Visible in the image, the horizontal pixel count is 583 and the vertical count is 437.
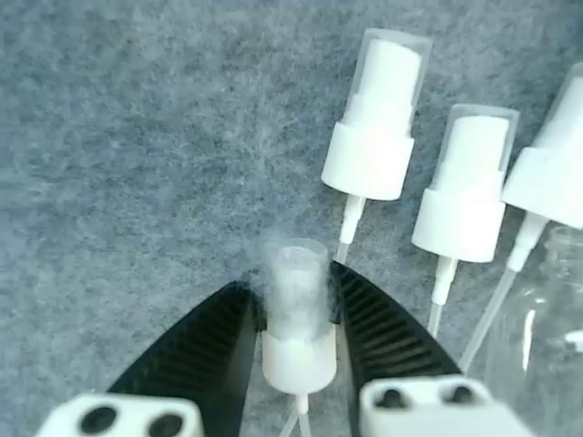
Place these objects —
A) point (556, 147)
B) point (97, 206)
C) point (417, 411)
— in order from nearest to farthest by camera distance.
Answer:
point (417, 411)
point (556, 147)
point (97, 206)

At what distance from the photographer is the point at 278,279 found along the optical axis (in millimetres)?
123

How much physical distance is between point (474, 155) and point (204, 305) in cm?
8.3

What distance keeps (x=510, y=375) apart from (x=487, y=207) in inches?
2.79

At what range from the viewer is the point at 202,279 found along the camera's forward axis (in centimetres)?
13.9

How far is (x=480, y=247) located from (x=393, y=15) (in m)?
0.068

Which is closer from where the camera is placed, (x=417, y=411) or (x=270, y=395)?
(x=417, y=411)

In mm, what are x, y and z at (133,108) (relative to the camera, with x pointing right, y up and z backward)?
(-47, 33, -125)

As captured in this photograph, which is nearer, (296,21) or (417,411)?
(417,411)

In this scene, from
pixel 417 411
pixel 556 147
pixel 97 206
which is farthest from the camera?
pixel 97 206

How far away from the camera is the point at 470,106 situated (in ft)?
0.394

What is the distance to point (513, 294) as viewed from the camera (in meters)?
0.136

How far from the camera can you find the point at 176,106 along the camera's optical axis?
124 mm

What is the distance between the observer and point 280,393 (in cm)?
15.0

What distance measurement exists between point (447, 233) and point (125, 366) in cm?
12.1

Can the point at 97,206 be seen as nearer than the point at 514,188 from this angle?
No

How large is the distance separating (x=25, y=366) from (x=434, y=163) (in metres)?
0.162

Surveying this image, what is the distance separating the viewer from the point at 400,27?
11.5 cm

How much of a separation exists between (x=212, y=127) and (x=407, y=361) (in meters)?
0.085

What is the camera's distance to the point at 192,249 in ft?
0.448

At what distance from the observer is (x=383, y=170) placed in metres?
0.108

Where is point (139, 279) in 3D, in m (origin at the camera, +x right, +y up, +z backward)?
(-0.051, -0.021, -0.141)

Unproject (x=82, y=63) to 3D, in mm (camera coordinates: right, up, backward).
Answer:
(-62, 46, -122)
